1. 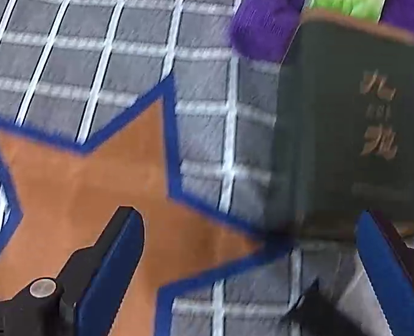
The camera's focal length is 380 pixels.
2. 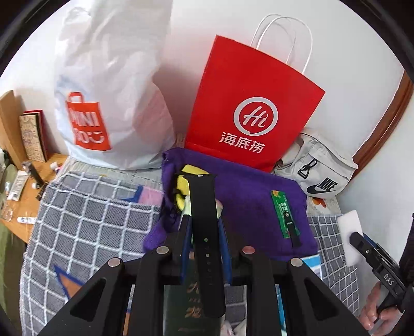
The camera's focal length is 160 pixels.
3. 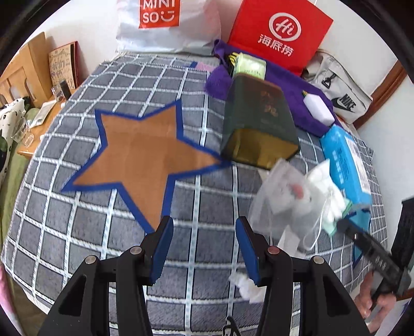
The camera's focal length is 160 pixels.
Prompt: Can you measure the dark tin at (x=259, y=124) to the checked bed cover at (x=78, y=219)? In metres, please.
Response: I get 0.20 metres.

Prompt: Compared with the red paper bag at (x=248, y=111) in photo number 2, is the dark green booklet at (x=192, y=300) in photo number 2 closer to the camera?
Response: yes

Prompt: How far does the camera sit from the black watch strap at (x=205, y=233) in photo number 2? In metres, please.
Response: 0.12 metres, roughly.

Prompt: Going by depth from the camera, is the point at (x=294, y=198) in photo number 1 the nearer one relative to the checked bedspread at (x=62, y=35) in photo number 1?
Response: yes

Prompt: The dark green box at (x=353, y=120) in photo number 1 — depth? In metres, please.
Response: I'd say 0.16 metres.

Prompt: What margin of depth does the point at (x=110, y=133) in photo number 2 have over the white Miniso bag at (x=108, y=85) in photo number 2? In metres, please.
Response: 0.05 metres farther.

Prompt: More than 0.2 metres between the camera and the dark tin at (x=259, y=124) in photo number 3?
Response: no

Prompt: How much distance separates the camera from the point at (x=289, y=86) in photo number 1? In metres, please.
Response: 0.20 metres.

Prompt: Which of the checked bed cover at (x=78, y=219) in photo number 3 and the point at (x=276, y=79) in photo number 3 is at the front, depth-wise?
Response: Going with the checked bed cover at (x=78, y=219) in photo number 3.

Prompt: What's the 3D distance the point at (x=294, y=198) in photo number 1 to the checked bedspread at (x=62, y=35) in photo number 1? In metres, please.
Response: They're about 0.19 metres apart.

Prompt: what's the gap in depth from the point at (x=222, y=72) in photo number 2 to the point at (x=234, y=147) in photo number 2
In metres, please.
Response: Around 0.12 metres, I think.

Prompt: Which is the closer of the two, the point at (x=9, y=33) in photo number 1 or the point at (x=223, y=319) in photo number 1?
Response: The point at (x=223, y=319) in photo number 1 is nearer.

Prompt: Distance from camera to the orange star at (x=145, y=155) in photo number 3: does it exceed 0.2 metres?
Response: no

